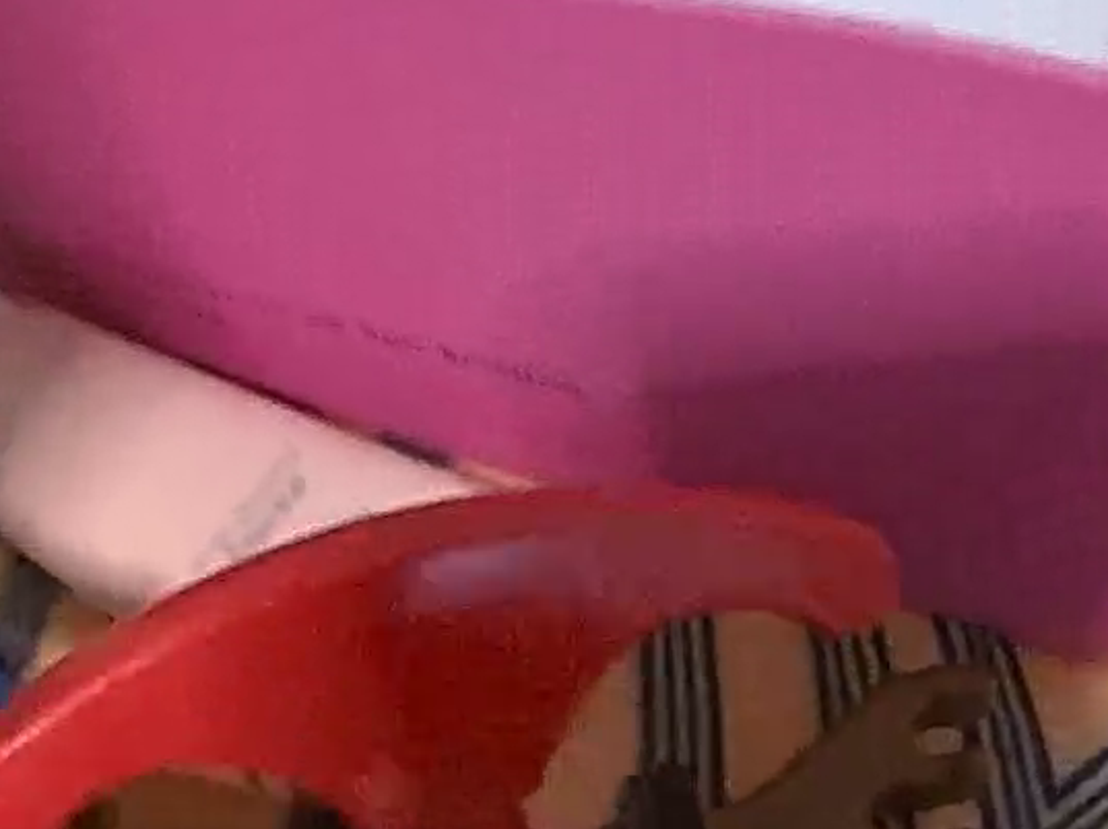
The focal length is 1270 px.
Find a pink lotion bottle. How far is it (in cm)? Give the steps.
Position in the image: (118, 462)
Endpoints: (97, 604), (194, 368)
Size in the image = √((194 - 97)² + (604 - 368)²) = 255 px
Physical size ≈ 4.8 cm
Distance = focal length · physical size / size in the image = 1270 · 4.8 / 255 = 23.9 cm
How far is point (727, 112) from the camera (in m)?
0.14
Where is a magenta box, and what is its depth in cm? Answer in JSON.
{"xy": [702, 34], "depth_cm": 13.4}
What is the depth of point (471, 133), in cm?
16.5
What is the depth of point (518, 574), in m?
0.09
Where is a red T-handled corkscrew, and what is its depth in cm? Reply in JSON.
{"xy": [405, 667], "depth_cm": 9.5}
